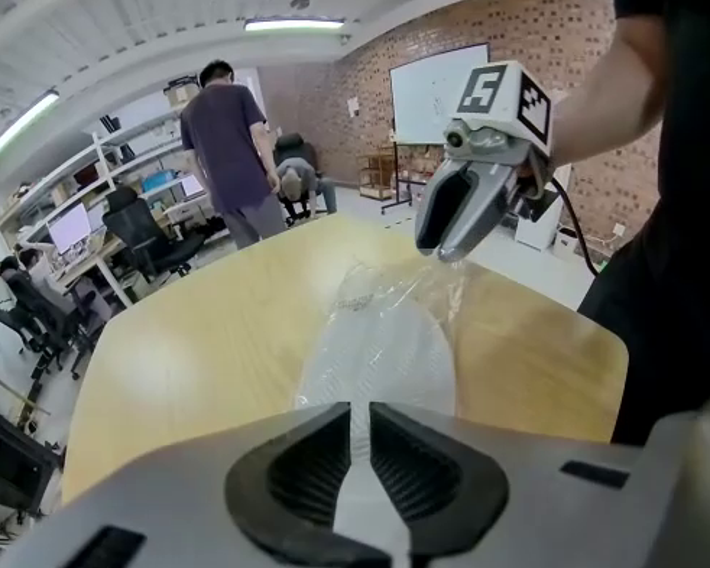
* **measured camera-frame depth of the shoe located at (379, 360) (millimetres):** 182
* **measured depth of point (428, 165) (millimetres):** 2266
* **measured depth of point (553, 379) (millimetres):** 136
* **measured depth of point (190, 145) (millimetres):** 971
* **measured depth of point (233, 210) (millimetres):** 1149
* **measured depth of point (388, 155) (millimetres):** 2998
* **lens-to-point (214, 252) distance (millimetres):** 2568
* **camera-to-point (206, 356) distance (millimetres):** 217
